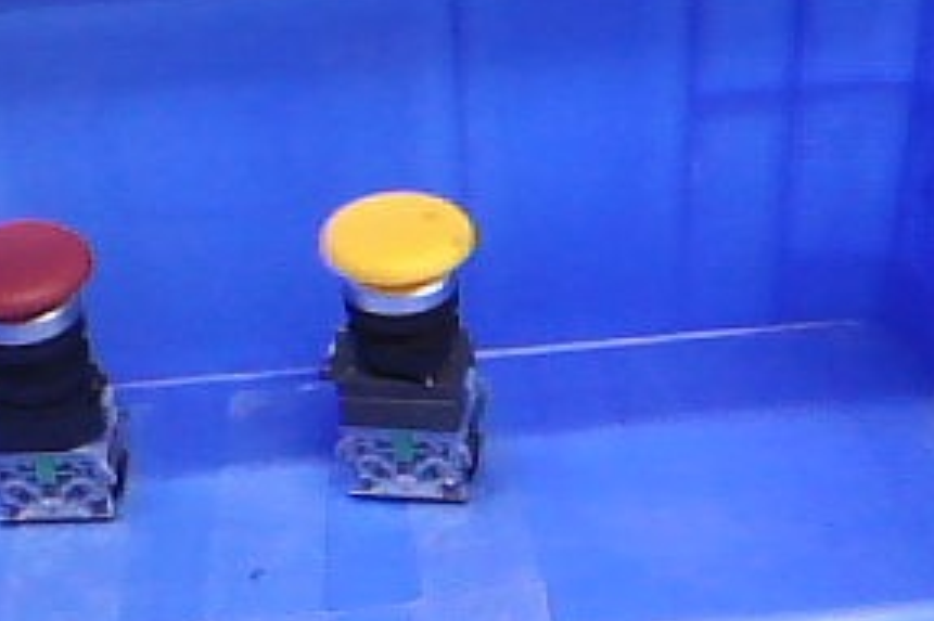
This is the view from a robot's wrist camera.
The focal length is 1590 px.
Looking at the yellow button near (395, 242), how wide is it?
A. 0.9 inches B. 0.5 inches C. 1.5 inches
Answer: C
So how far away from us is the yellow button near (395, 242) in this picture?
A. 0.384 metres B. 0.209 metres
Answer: A
